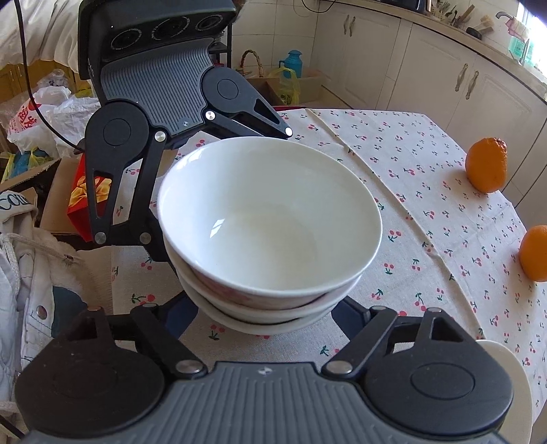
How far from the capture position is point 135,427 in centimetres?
3.4

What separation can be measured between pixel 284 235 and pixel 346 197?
0.041m

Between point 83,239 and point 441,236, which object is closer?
point 441,236

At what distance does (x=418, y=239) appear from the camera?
0.755 feet

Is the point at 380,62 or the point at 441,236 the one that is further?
the point at 380,62

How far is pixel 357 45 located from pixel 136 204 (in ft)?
5.250

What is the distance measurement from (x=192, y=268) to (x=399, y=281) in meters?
0.185

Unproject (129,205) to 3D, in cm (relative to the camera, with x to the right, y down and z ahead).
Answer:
(-13.2, -2.9, 22.2)

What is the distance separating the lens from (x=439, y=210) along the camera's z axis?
26.2cm

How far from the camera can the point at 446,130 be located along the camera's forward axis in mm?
837

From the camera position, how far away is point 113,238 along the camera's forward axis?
130mm

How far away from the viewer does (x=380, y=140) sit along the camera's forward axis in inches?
13.26

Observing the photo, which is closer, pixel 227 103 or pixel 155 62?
pixel 155 62

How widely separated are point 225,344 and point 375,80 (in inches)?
58.39

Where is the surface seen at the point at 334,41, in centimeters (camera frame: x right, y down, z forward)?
(46.0, -127.4, 127.8)

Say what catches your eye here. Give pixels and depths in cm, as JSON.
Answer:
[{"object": "red box", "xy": [80, 191], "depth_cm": 41.5}]

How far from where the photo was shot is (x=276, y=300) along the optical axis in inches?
3.34

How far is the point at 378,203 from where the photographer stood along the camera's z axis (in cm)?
25.6
